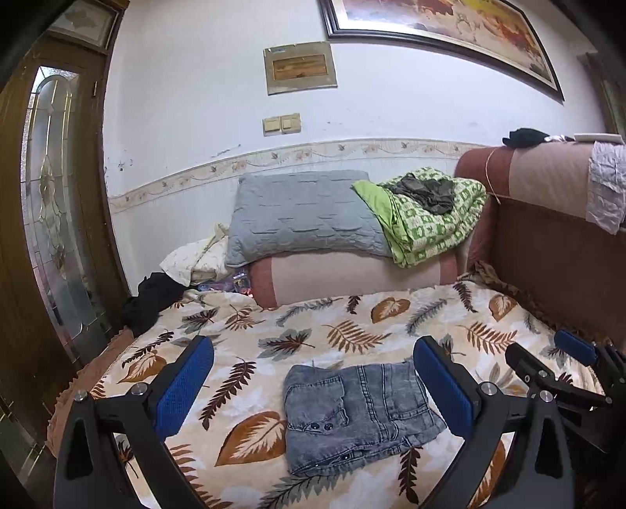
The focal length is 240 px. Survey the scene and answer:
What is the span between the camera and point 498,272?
0.75 meters

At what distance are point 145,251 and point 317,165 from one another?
106.1 centimetres

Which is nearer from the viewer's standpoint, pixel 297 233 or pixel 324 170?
pixel 297 233

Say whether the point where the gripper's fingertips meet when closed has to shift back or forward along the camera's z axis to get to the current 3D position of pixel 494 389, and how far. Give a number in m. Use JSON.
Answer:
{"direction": "back", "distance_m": 0.070}

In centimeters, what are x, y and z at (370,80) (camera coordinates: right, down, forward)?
(27.8, -90.4, 86.2)

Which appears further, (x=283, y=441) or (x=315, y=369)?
(x=315, y=369)

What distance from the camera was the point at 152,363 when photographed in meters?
0.50

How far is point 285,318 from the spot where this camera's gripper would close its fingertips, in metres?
0.64

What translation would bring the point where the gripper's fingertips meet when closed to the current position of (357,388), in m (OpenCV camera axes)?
(0.082, 0.178, 0.255)

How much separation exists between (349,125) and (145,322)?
1.18 metres

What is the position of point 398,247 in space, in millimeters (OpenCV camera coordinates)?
(285, -72, 761)

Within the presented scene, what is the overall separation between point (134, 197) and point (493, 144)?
2.06m

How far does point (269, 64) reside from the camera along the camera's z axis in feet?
2.75

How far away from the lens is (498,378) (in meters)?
0.36

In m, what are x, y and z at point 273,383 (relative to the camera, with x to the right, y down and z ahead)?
(-0.086, 0.253, 0.484)

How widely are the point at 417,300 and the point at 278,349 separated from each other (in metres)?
0.48

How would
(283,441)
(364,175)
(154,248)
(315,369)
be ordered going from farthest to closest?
(154,248) > (364,175) > (315,369) > (283,441)

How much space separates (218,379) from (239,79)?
1.25 m

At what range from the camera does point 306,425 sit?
327 mm

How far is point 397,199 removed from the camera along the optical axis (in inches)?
31.20

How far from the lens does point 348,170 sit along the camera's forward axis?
962mm

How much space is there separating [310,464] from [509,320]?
0.65m

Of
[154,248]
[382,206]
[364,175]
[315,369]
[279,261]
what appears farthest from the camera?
[154,248]

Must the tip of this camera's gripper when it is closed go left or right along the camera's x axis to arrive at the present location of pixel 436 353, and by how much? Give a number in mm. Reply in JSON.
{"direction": "right", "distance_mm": 56}

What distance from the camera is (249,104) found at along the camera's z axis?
91.3cm

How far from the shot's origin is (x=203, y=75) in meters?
0.84

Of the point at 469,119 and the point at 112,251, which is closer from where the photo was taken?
the point at 469,119
